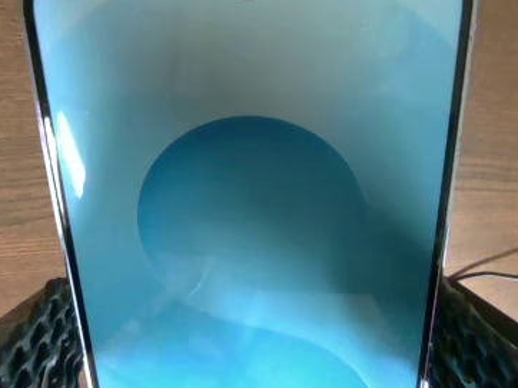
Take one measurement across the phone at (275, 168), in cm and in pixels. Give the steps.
True span ≈ 7.1 cm
Edge pixels: (47, 168), (452, 168)
Span in the image = 452 − 47 = 405 px
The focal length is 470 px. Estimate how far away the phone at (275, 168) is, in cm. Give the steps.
Depth = focal length × true span ÷ span in the image = 470 × 7.1 ÷ 405 = 8.2 cm
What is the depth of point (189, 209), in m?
0.083
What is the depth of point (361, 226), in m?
0.084
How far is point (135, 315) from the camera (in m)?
0.090
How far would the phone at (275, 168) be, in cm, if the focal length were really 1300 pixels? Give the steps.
Depth = focal length × true span ÷ span in the image = 1300 × 7.1 ÷ 405 = 22.8 cm
